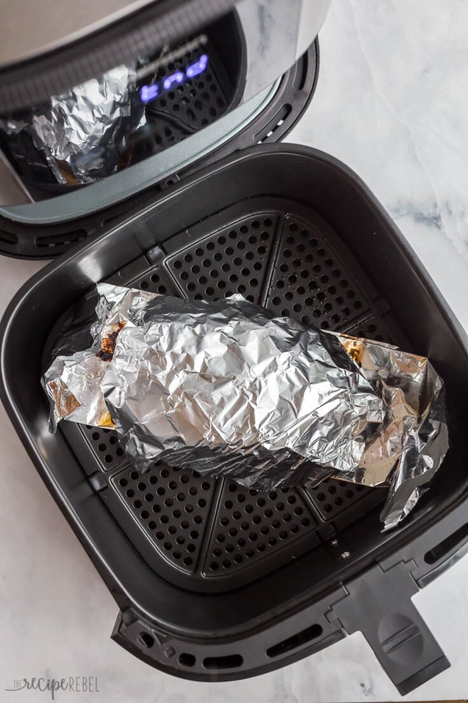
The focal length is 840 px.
<question>For a two-finger grasp, how wide is the perforated basket floor? A rough figure will do. Reply in plain English.</question>
<answer>It measures about 8 in.</answer>
<question>For a two-finger grasp, how wide is the crumpled foil seen at <255, 397>? A rough figure will do. Reply in plain English.</question>
<answer>It measures about 4 in.</answer>
<question>What is the length of the crumpled foil seen at <255, 397> at its widest or tallest, whichever is longer? A rough figure will do. Reply in plain English.</question>
<answer>Somewhere around 9 in.</answer>
<question>i need the depth for the crumpled foil seen at <255, 397>
A rough figure will do. Reply in plain English.</question>
<answer>It's roughly 18 in from the lens.</answer>
<question>whats closer to the camera the blue digital display or the perforated basket floor
Reply in plain English.</question>
<answer>Closer: the blue digital display</answer>
